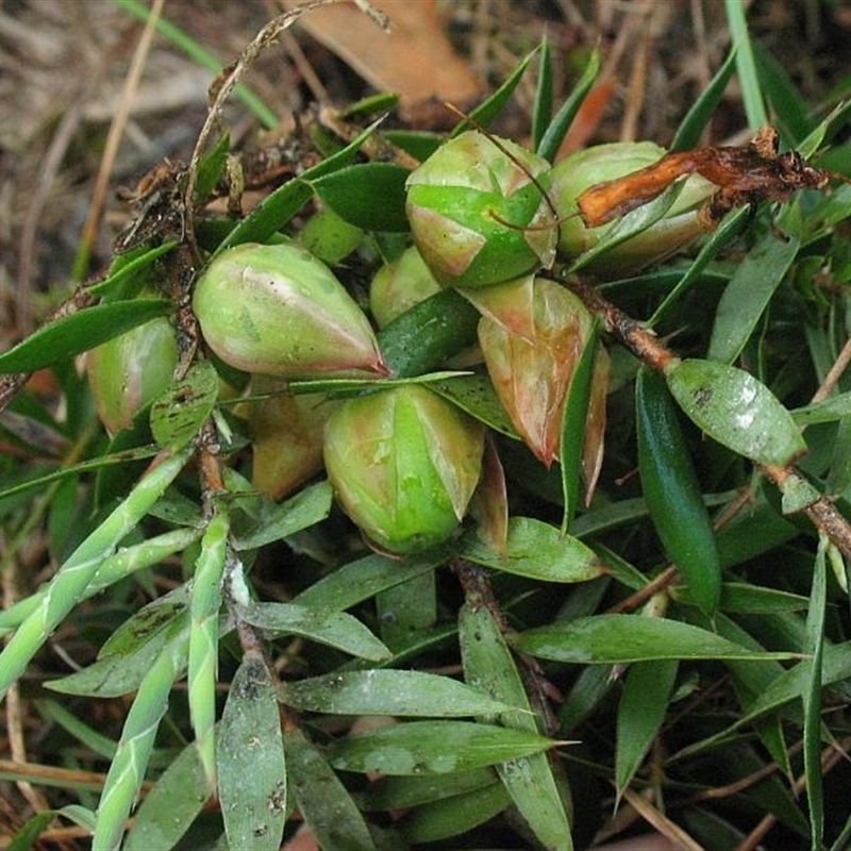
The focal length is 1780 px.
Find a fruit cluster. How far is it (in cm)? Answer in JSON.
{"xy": [331, 335], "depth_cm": 13.5}
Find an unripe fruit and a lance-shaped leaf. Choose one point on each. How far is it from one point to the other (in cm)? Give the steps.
Unripe fruit: pixel (543, 365), depth: about 13.7 cm
Lance-shaped leaf: pixel (676, 493), depth: about 14.2 cm
Gap in the image plane: about 1.5 cm
Depth gap = 14.2 - 13.7 = 0.5 cm
Distance = sqrt(gap in the image plane^2 + depth gap^2) = sqrt(1.5^2 + 0.5^2) = 1.6 cm
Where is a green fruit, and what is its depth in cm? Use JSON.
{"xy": [282, 314], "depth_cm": 13.5}
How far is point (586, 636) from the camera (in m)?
0.144
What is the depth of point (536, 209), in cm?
13.7
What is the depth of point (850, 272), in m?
0.151
